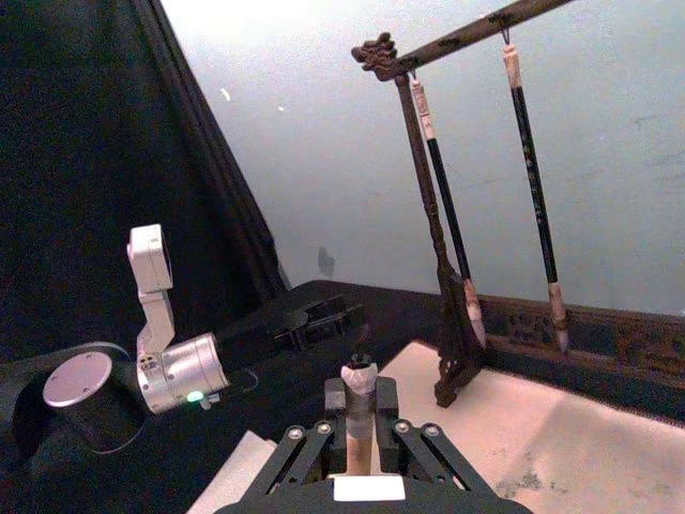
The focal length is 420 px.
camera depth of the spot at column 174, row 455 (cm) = 53.2
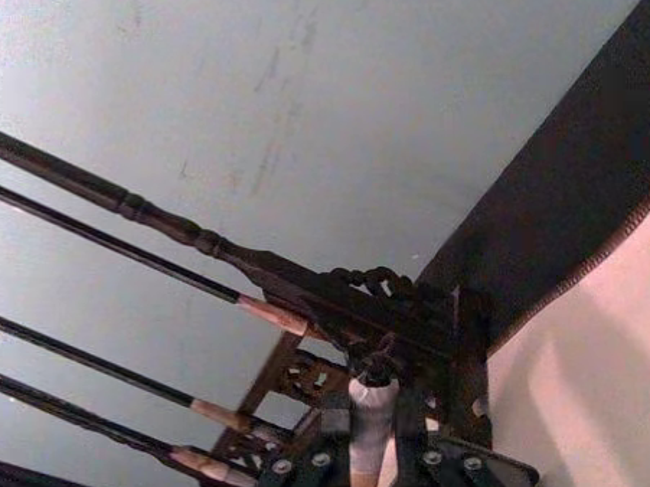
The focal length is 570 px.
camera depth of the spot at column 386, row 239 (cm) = 48.2
